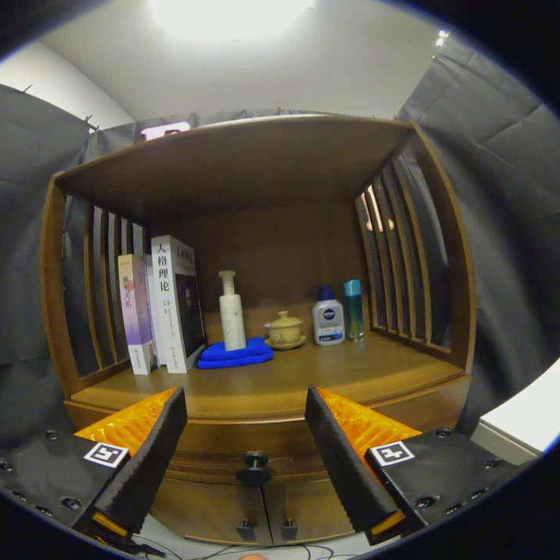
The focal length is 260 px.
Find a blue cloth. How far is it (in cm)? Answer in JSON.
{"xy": [218, 358], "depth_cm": 42.7}
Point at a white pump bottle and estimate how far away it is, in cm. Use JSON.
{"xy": [232, 316], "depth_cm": 48.8}
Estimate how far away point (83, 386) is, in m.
0.304
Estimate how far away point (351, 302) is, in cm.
49.0
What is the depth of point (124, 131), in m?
1.067
